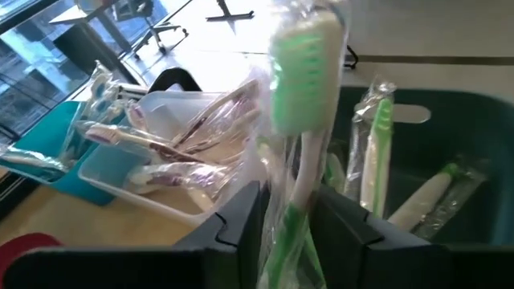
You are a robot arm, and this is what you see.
Which edge of the photo, right or left, is the toothbrush located at 418,205 nearer to?
A) left B) right
B
Placing a thin print of this photo face down on a lightbox and looking down through the paper, which side would the dark grey plastic bin located at 468,128 appear on: left or right?
A) left B) right
A
